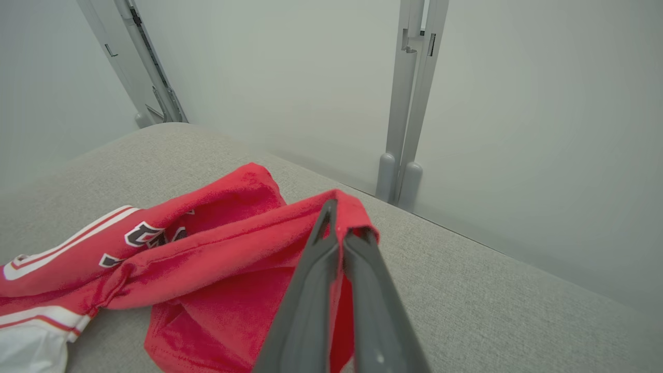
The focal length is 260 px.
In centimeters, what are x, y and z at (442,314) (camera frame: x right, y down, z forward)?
(10.2, 11.7, 23.1)

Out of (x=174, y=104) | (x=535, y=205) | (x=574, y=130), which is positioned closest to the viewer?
(x=574, y=130)

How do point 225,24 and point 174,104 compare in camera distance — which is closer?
point 225,24

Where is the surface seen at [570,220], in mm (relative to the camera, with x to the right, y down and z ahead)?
(440, 63, 454)

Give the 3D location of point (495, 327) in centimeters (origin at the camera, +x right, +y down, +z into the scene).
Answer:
(14.7, 12.6, 22.3)

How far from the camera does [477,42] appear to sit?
0.39 m

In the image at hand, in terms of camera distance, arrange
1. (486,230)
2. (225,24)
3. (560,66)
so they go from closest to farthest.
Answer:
(560,66) → (486,230) → (225,24)

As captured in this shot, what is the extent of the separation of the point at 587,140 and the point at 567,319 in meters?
0.30

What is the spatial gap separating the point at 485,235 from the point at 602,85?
354 mm

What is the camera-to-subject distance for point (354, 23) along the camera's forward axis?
1.559 ft

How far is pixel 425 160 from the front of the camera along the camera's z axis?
55.7 centimetres

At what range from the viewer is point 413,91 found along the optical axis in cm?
48.8

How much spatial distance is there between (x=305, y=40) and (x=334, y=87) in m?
0.12

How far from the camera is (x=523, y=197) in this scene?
1.576 feet

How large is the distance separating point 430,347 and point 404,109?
429 mm

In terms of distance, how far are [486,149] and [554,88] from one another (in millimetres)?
137

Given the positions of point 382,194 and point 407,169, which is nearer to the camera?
point 407,169

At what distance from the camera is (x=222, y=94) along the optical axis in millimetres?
816

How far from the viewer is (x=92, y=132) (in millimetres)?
785

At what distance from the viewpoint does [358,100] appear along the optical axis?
0.57 metres

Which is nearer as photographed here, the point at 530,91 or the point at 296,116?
the point at 530,91

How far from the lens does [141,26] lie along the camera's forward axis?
0.85 m

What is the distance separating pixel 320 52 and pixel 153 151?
1.272 feet
